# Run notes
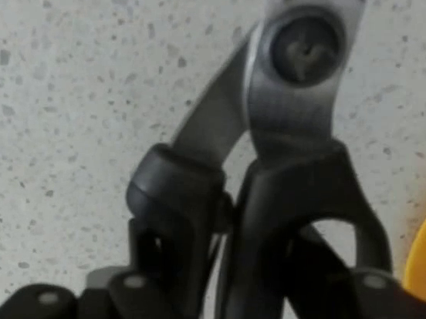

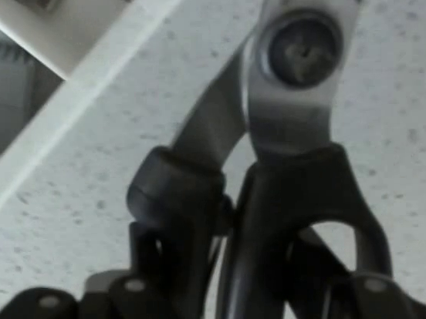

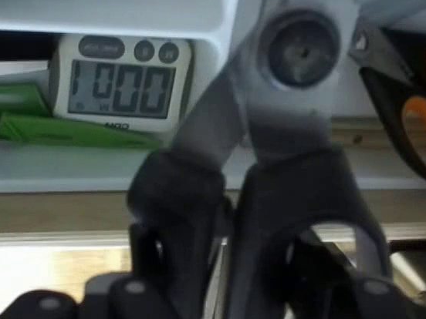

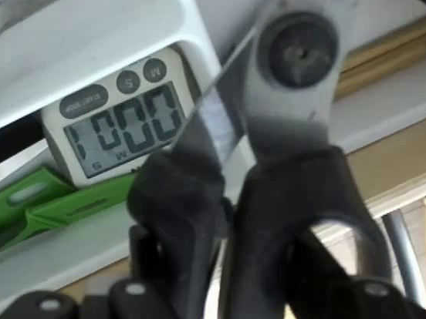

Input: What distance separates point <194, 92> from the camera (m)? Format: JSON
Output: {"estimate_m": 0.310}
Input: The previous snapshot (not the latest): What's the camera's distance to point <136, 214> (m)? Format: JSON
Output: {"estimate_m": 0.157}
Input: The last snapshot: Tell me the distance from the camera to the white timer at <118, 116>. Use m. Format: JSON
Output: {"estimate_m": 0.303}
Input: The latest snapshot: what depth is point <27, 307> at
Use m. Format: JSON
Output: {"estimate_m": 0.109}
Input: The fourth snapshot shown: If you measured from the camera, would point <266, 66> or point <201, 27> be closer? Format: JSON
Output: {"estimate": "point <266, 66>"}
